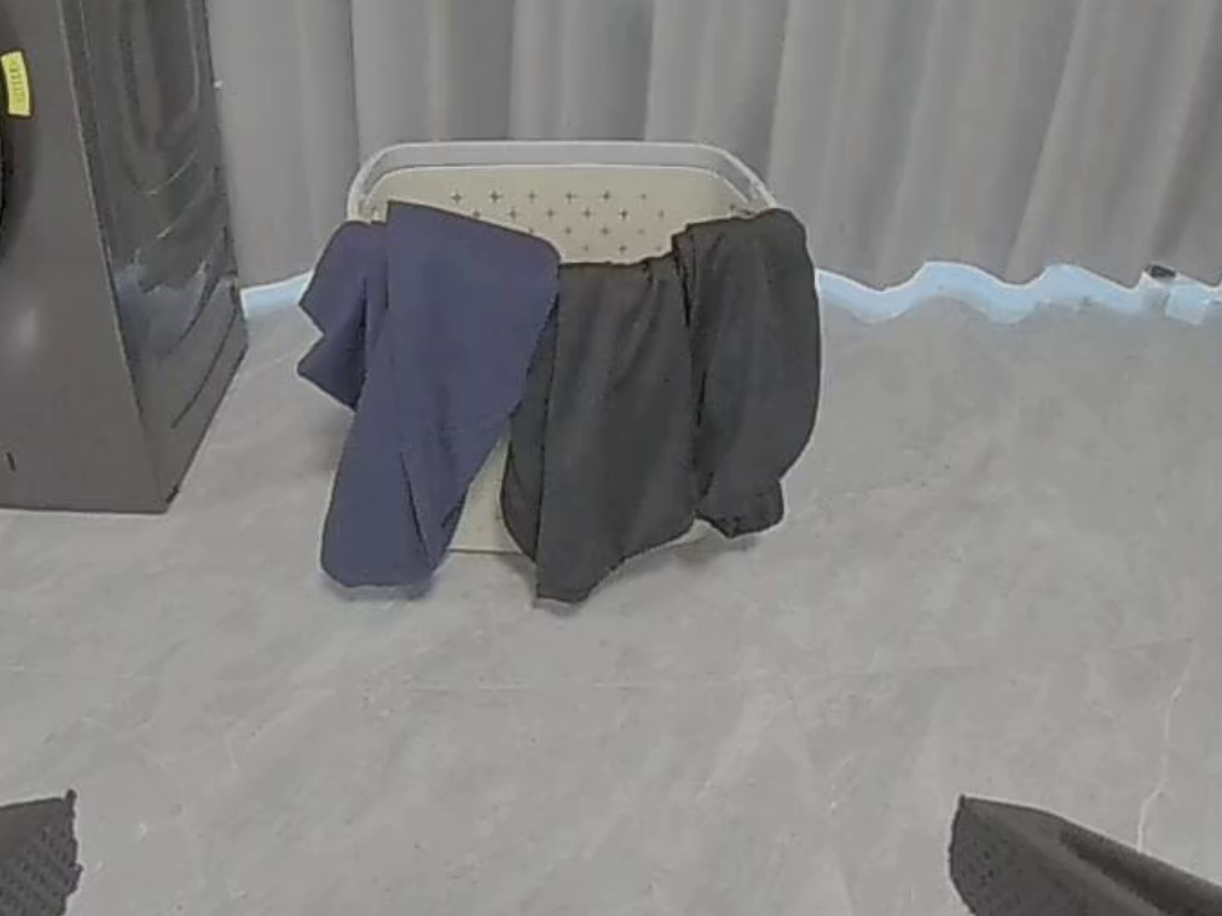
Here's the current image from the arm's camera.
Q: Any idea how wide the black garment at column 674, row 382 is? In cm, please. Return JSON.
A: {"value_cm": 27.6}
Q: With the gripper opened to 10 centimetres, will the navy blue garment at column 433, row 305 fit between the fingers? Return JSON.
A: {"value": false}
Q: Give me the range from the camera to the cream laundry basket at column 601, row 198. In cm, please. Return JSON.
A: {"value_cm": 101.0}
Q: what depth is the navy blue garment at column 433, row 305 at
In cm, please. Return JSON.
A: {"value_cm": 76.1}
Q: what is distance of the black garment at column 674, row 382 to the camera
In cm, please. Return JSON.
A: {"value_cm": 78.9}
